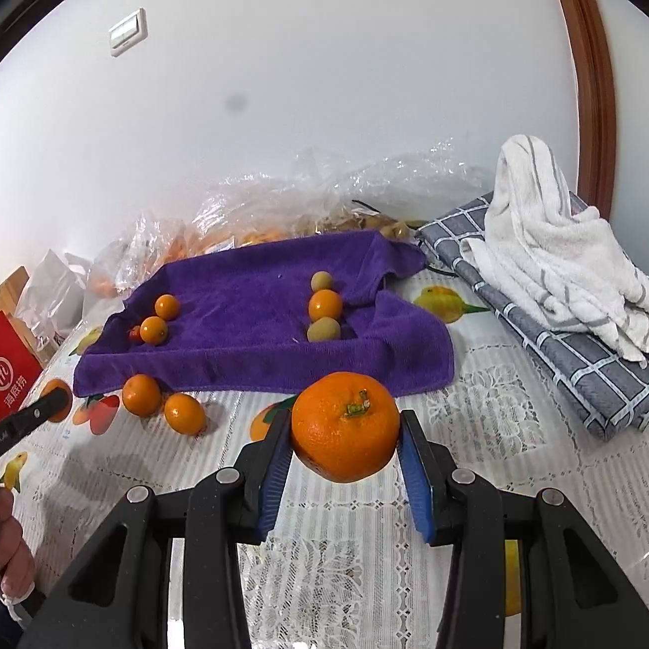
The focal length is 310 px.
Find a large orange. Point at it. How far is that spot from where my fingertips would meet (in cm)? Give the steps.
Where the fingertips would meet: pixel (348, 424), depth: about 12.9 cm
Large orange: pixel (345, 418), depth: about 9.8 cm
Forward = object depth - fingertip depth = 9.8 - 12.9 = -3.1 cm
Right of the fingertips: about -0.1 cm
Down from the fingertips: about -1.1 cm
Total distance = sqrt(forward^2 + right^2 + down^2) = sqrt((-3.1)^2 + (-0.1)^2 + (-1.1)^2) = 3.3 cm
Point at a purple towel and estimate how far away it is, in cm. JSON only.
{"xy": [237, 334], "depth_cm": 29.4}
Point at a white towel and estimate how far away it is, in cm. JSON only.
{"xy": [562, 264], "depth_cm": 20.1}
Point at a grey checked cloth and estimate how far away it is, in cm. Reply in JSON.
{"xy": [606, 400], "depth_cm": 14.7}
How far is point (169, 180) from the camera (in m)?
0.45
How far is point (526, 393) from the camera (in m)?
0.20
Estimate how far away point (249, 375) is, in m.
0.23
